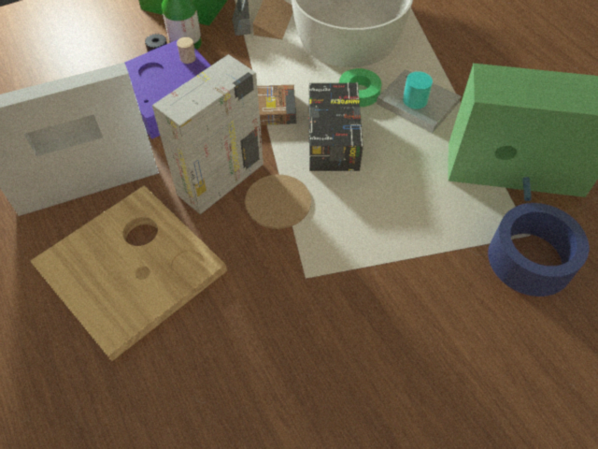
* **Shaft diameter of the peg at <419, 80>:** 0.037 m
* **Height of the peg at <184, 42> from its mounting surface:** 0.029 m
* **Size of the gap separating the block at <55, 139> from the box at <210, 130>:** 0.047 m
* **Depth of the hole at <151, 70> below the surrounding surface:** 0.004 m
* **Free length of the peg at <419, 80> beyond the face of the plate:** 0.038 m
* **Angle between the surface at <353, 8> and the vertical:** 90°
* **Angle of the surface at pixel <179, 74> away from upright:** 90°
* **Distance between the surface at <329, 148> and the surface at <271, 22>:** 0.321 m
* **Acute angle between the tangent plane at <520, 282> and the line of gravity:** 0°
